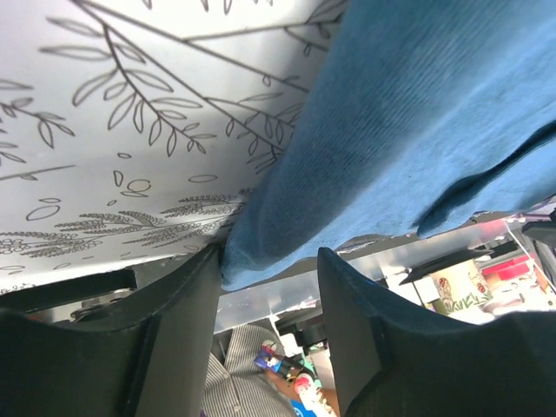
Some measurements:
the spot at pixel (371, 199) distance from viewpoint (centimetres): 14.2
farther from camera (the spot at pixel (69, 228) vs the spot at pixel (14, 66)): spot at pixel (69, 228)
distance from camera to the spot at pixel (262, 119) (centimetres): 7.8
